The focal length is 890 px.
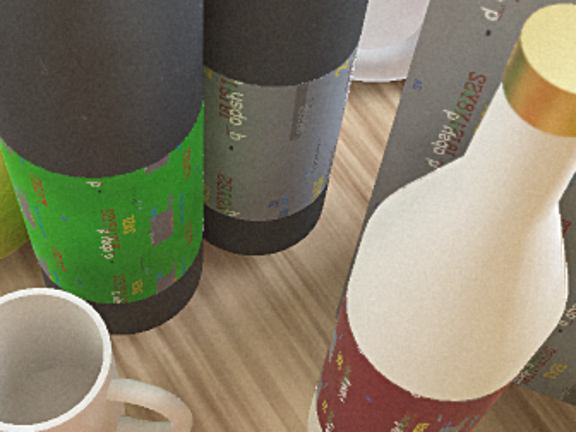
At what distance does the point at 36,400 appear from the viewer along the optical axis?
1.529ft

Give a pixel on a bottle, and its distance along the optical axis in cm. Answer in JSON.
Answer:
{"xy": [84, 26], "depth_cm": 29.1}

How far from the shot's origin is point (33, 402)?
46.5 centimetres

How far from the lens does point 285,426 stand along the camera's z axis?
473mm

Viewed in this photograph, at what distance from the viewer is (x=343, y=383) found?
1.219ft

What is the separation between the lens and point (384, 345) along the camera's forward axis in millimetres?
315

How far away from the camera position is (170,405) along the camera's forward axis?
399mm

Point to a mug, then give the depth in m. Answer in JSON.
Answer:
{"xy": [45, 378], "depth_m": 0.472}
